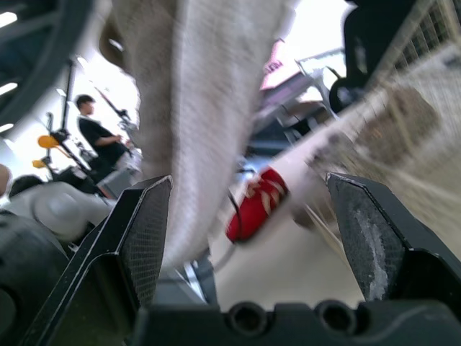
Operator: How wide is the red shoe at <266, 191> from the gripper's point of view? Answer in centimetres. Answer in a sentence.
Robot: The span of the red shoe at <266, 191> from edge to edge is 5.7 centimeters.
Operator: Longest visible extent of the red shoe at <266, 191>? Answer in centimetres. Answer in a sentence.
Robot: Taking its longest dimension, the red shoe at <266, 191> measures about 16.0 centimeters.
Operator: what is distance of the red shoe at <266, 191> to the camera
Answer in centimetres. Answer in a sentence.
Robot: From the look of it, the red shoe at <266, 191> is 53.1 centimeters from the camera.
